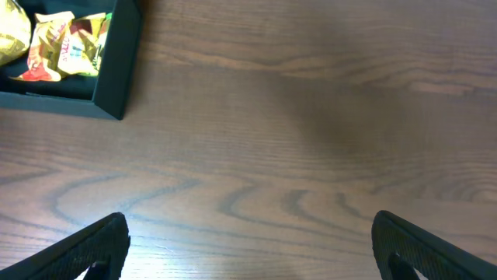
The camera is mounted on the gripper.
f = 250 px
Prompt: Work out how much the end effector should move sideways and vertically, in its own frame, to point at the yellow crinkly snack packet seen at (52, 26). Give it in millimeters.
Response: 271 mm left; 70 mm up

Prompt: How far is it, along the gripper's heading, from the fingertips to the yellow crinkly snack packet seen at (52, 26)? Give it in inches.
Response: 12.0 in

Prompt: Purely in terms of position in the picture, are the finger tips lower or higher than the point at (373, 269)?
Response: higher

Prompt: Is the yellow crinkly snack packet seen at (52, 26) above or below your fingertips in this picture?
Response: above

